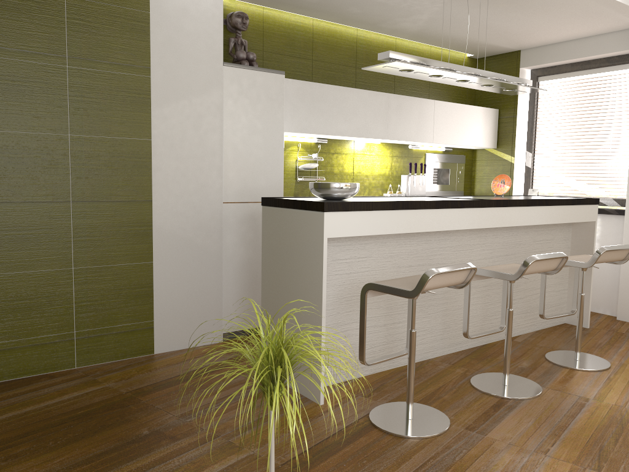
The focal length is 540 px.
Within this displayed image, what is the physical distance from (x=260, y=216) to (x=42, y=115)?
1.67 metres

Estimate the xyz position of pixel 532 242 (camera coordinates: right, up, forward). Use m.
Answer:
(1.79, -0.05, 4.48)

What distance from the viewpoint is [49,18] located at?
10.7ft

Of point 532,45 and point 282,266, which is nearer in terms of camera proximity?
point 282,266

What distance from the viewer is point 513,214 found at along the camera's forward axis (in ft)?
13.0

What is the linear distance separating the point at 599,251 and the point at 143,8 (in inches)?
132

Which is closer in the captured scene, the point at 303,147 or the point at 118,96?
the point at 118,96

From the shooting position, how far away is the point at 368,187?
18.1ft

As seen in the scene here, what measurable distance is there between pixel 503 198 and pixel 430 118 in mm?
1601

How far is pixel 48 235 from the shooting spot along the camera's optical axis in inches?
133

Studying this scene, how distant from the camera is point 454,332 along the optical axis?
400 centimetres

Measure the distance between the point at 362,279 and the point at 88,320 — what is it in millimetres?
1809

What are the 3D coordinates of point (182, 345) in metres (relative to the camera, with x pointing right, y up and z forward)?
(-0.97, -0.79, 3.97)

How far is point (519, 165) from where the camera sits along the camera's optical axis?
605 centimetres

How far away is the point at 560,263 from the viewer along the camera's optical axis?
3.24 m

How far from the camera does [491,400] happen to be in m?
3.16

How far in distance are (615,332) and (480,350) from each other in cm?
143

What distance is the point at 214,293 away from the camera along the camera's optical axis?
13.4ft

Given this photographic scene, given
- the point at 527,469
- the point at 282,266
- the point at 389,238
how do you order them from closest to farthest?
the point at 527,469
the point at 282,266
the point at 389,238

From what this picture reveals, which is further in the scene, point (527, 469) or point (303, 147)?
point (303, 147)

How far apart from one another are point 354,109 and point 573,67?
247 centimetres

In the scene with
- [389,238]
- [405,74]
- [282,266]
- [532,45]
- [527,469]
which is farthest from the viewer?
[532,45]

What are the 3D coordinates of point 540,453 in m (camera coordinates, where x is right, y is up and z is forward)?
(1.06, -1.02, 2.55)
